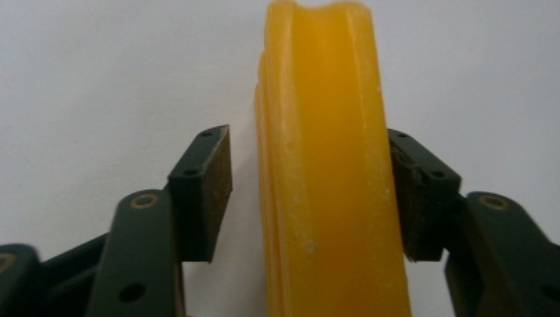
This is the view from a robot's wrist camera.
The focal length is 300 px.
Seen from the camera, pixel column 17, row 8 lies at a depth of 0.136 m.
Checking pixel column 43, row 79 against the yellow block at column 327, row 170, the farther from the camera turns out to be pixel column 43, row 79.
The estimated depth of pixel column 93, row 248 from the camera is 0.069 m.
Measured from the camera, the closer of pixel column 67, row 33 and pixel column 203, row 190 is pixel column 203, row 190.
